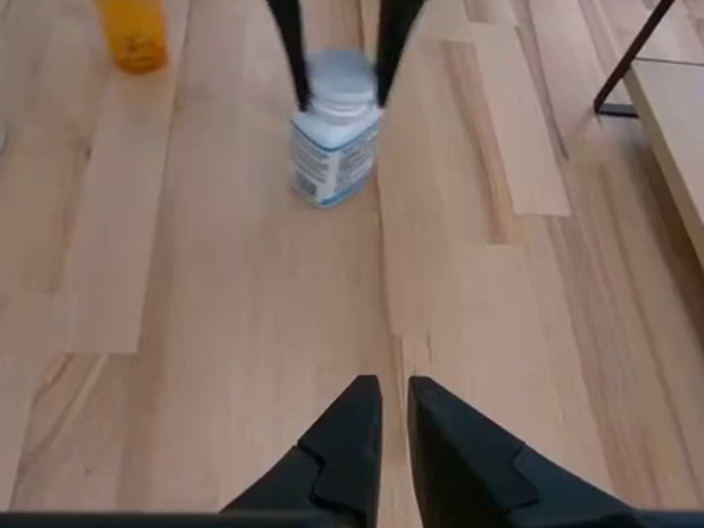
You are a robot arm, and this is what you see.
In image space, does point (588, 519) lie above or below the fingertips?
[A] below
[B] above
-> [A] below
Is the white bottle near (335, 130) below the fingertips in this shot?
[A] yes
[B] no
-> [B] no
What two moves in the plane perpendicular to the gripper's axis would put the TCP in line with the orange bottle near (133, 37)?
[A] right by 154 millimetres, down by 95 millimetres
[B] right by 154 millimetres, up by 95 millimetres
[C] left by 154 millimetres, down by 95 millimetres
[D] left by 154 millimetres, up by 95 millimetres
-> [D] left by 154 millimetres, up by 95 millimetres
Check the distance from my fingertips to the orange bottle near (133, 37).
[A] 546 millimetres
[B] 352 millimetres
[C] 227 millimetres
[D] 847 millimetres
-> [B] 352 millimetres
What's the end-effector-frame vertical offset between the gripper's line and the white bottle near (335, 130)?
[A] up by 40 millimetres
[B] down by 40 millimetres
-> [A] up by 40 millimetres
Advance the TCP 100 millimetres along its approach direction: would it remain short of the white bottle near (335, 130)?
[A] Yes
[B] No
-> [A] Yes
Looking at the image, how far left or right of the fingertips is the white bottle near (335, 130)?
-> left by 18 millimetres
